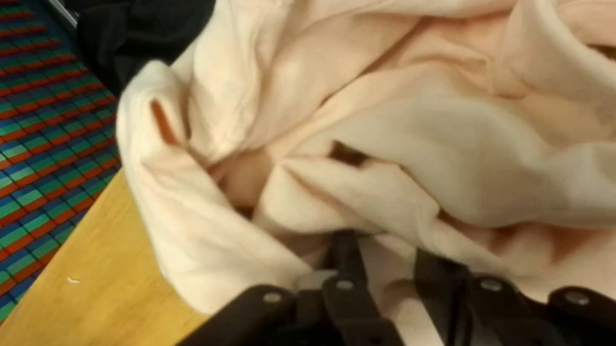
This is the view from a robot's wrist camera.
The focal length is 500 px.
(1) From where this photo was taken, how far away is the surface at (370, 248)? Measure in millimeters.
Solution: 155mm.
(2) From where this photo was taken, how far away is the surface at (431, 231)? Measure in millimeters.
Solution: 139mm.
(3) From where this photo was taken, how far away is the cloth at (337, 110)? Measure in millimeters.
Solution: 162mm.
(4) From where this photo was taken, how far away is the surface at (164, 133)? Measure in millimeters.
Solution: 149mm.
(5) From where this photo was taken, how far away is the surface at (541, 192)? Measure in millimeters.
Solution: 127mm.
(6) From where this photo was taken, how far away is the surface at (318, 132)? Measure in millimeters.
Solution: 155mm.
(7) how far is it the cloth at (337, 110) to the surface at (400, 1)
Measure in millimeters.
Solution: 37mm.
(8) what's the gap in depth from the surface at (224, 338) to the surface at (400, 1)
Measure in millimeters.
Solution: 45mm.
